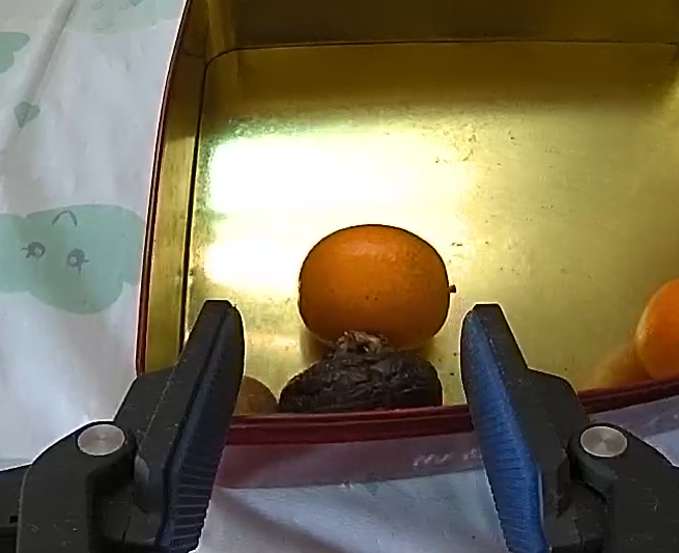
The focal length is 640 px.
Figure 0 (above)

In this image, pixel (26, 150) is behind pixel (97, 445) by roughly fourteen centimetres.
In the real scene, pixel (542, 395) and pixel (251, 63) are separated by twenty centimetres, point to point.
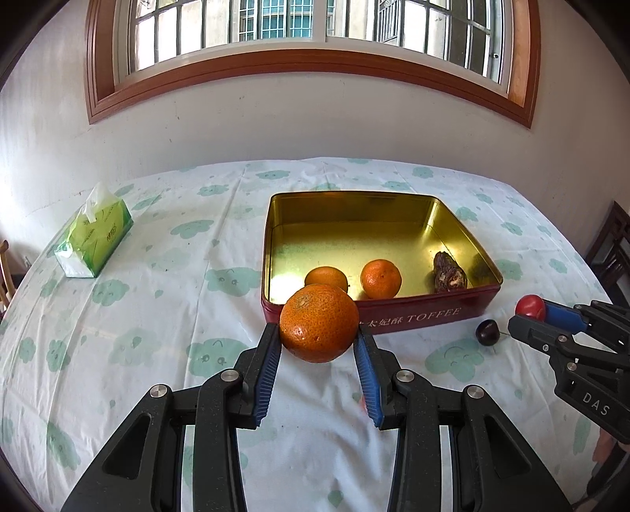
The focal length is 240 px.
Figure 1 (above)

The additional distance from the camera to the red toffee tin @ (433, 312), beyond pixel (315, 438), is six centimetres.
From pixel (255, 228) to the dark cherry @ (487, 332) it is thirty-one centimetres.
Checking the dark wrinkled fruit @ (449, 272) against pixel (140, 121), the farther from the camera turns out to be pixel (140, 121).
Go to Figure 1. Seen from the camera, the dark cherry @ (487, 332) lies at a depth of nineteen centimetres.
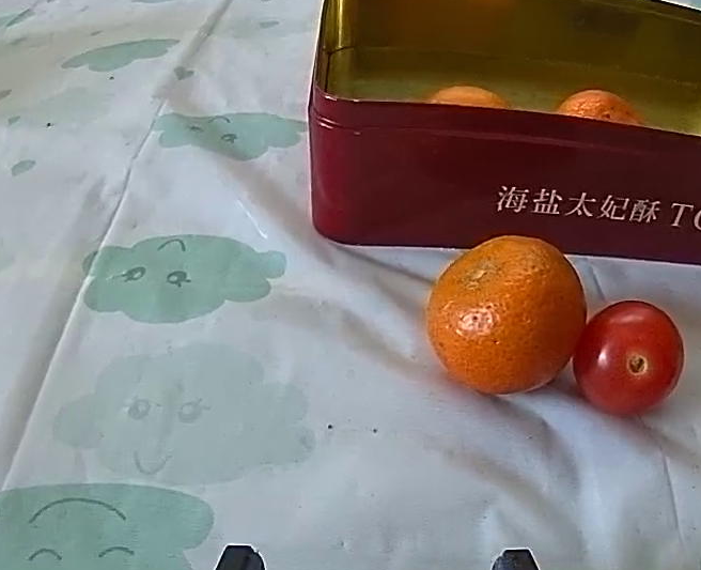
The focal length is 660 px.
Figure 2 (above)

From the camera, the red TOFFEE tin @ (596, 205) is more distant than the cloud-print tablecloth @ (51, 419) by four centimetres.
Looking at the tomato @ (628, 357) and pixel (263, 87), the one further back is pixel (263, 87).
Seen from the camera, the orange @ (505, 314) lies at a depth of fifteen centimetres.
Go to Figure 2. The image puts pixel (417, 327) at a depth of nineteen centimetres.
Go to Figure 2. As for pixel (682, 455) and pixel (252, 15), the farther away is pixel (252, 15).
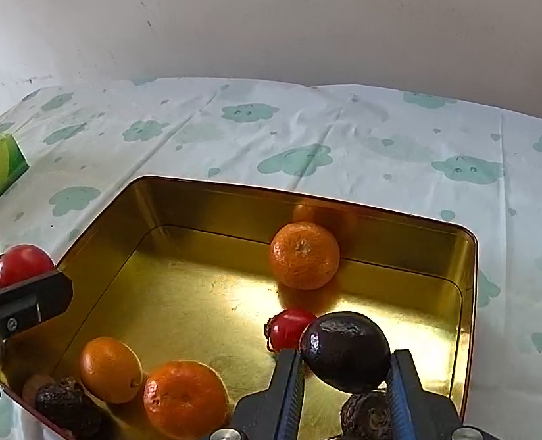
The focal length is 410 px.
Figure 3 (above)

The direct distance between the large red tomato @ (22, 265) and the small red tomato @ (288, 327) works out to fourteen centimetres.
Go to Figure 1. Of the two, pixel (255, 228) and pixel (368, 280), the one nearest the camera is pixel (368, 280).
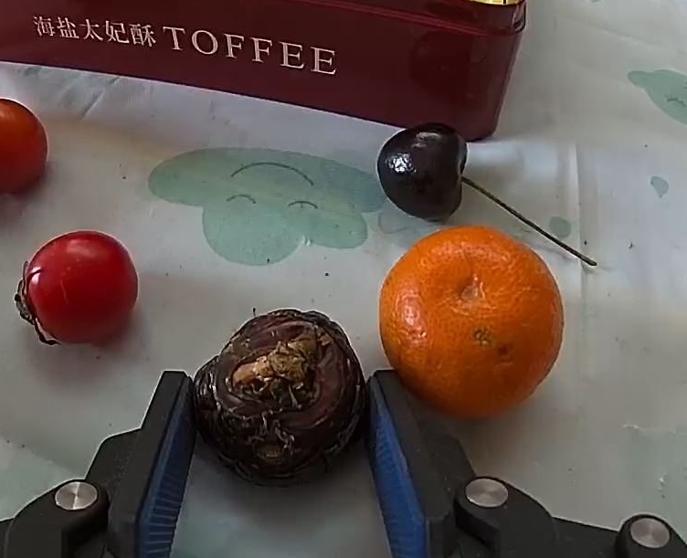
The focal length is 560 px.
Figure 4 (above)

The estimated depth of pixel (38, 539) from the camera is six centimetres.
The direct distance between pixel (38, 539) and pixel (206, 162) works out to thirteen centimetres.
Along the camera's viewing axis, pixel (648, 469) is twelve centimetres out.
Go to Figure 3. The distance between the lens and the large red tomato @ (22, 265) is sixteen centimetres.
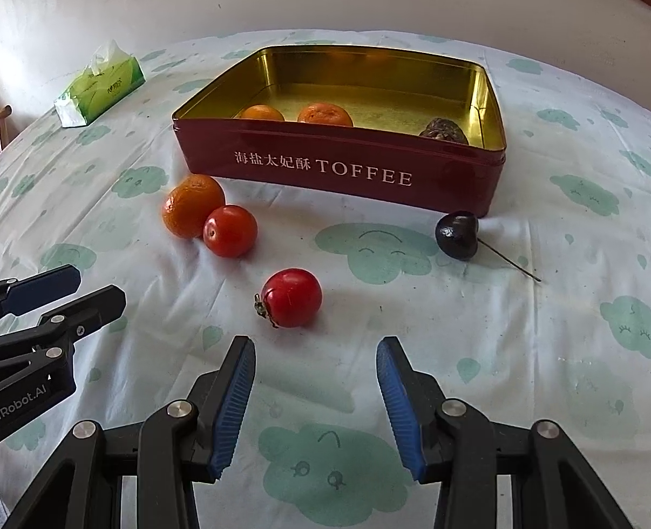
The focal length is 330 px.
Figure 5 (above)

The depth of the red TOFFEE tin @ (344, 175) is twenty-one centimetres.
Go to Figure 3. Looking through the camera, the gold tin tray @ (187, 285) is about twenty-seven centimetres away.
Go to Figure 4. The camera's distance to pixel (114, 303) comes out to thirteen centimetres.
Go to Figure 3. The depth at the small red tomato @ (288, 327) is twenty-one centimetres.
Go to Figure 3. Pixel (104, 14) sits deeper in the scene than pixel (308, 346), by sixty centimetres.
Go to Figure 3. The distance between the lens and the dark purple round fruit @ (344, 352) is eleven centimetres.
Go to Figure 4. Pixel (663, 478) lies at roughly twelve centimetres from the camera.
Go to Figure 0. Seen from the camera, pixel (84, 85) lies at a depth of twenty-five centimetres.
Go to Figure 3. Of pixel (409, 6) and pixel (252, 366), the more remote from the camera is pixel (409, 6).
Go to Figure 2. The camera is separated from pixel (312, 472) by fifteen centimetres.
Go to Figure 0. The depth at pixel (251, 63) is twenty-five centimetres.
